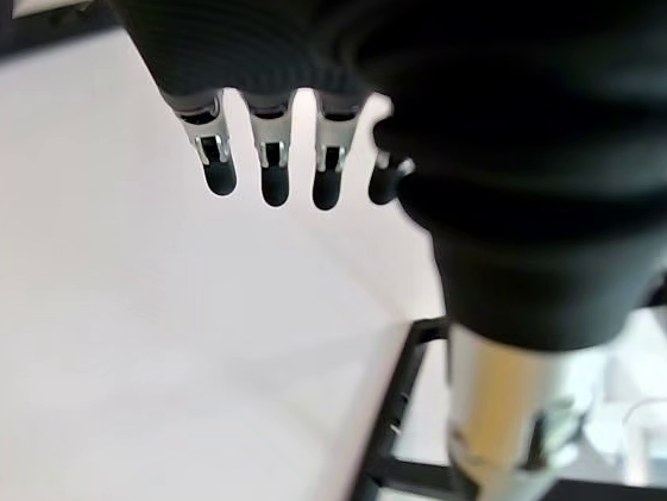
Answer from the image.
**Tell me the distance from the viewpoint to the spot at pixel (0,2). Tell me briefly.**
In this image, the depth of the spot at pixel (0,2) is roughly 295 millimetres.

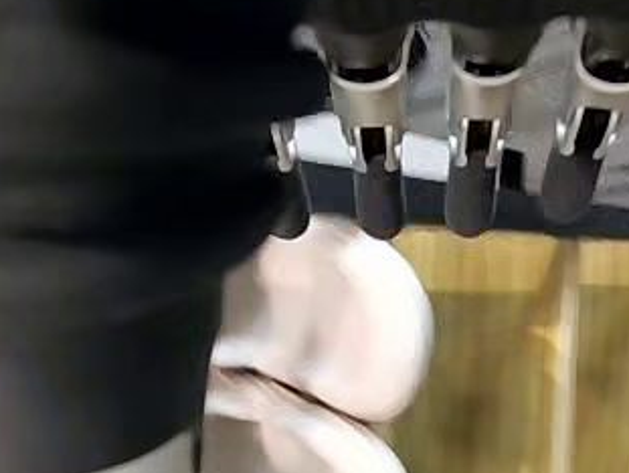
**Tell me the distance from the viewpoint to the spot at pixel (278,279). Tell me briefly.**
In this image, the depth of the spot at pixel (278,279) is roughly 379 millimetres.

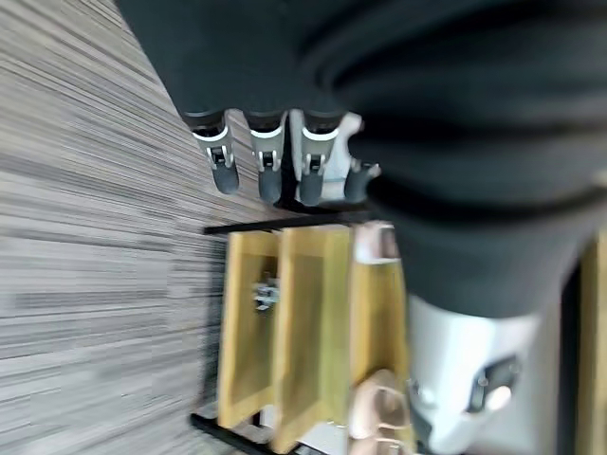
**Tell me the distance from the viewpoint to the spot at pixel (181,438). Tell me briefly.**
In this image, the depth of the spot at pixel (181,438) is roughly 804 millimetres.

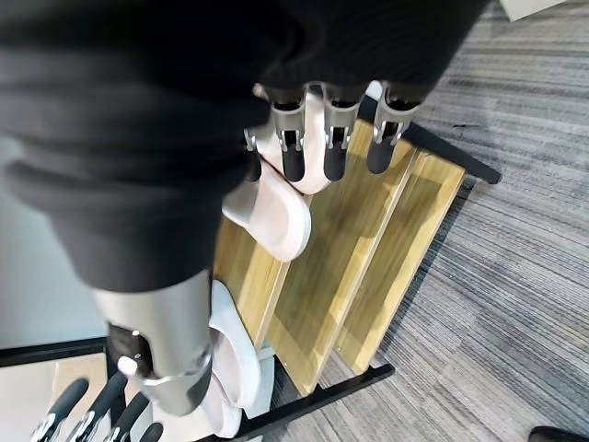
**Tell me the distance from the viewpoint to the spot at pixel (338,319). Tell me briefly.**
In this image, the depth of the spot at pixel (338,319) is roughly 555 millimetres.

